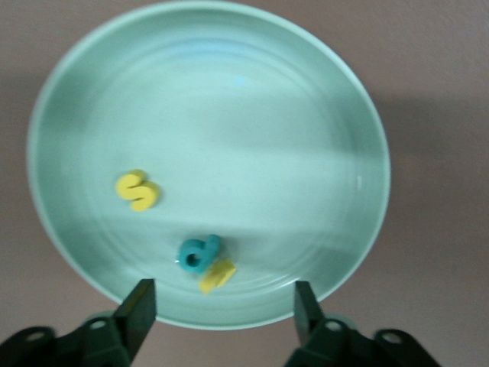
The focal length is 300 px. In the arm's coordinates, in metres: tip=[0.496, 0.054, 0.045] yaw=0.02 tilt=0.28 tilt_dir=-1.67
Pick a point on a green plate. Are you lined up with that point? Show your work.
Green plate: pixel (254, 128)
Spot straight below the gripper: (232, 247)
Gap right in the picture: about 0.016 m
Gap up in the picture: about 0.082 m
Picture right, in the arm's axes = (cos(yaw), sin(yaw)) = (cos(0.02), sin(0.02)) = (1.000, 0.020)
Picture up, in the arm's axes = (-sin(yaw), cos(yaw)) = (-0.020, 1.000)
Move = gap right * picture right + gap up * picture up = 0.016 * (1.000, 0.020) + 0.082 * (-0.020, 1.000) = (0.014, 0.082) m
Goal = tip + move = (0.496, 0.054) + (0.014, 0.082) = (0.510, 0.136) m
Distance to move = sqrt(0.014^2 + 0.082^2) = 0.083 m
Lined up (within 0.02 m)? 0.083 >= 0.02, so no
